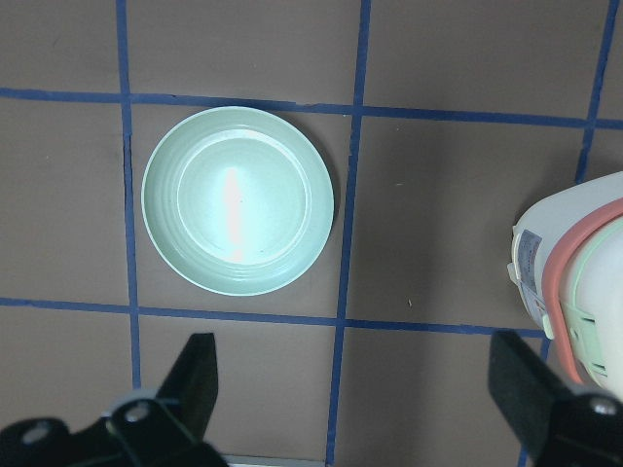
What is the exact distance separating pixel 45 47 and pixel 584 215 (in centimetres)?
54.1

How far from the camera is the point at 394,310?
1.670ft

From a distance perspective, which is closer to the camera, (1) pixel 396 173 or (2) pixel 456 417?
(1) pixel 396 173

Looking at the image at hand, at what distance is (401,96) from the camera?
47.0 cm

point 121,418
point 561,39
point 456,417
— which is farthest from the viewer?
point 456,417

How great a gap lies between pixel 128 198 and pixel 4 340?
231mm

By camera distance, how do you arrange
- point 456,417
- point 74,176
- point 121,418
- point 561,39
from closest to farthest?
point 121,418
point 561,39
point 74,176
point 456,417

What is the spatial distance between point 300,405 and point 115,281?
0.257 metres

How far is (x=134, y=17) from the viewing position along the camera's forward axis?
1.515 ft

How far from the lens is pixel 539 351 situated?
0.514 meters

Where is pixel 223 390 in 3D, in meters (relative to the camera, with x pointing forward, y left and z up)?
(0.530, 0.109, -0.186)

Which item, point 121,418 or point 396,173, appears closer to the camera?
point 121,418

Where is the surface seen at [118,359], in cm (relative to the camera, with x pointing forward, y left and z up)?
(52.7, 23.1, -14.9)

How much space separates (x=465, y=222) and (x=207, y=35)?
1.102 ft

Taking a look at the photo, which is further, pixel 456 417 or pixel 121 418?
pixel 456 417

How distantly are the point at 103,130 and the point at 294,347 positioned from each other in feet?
1.043

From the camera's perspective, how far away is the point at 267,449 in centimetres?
54.1

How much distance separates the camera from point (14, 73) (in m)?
0.474

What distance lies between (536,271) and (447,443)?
26.2cm

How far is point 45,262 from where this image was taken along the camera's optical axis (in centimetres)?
50.9

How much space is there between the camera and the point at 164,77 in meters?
0.471

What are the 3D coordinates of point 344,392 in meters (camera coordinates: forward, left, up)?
(0.527, -0.033, -0.187)

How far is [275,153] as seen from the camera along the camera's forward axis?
0.479m
